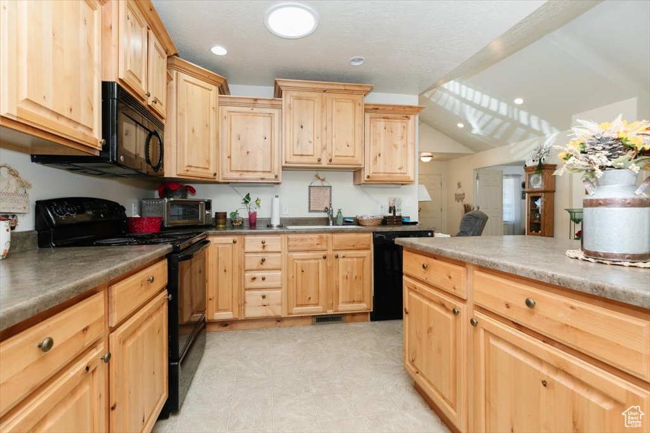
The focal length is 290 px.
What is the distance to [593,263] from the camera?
38.0 inches

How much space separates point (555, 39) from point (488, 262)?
152 inches

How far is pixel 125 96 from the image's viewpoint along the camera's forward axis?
61.1 inches

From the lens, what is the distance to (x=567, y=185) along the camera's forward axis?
5051 millimetres

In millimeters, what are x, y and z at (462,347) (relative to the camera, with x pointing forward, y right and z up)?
(1271, 596, -570)

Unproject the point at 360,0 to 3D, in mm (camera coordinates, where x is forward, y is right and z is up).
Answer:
(1962, 240, 1449)

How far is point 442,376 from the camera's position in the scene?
4.65 feet

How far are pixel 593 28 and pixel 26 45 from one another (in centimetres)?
466

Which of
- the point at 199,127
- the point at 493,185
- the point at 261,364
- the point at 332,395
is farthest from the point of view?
the point at 493,185

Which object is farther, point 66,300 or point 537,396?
point 537,396

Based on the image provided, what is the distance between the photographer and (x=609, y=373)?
2.43 ft

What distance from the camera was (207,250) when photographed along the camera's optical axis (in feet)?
8.51

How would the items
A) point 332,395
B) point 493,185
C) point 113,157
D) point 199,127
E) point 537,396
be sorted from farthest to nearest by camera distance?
point 493,185
point 199,127
point 332,395
point 113,157
point 537,396

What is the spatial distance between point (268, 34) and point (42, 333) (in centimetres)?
241

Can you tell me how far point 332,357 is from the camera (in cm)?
221

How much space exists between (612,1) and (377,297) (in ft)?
11.7

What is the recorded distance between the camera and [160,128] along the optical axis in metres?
2.17

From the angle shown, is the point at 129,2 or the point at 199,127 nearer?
the point at 129,2

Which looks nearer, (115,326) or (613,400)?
(613,400)

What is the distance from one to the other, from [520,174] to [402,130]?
6.16 metres

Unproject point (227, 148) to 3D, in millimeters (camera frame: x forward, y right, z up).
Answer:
(2947, -980, 683)

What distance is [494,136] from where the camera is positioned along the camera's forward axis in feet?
19.4

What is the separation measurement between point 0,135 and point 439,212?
7909 mm
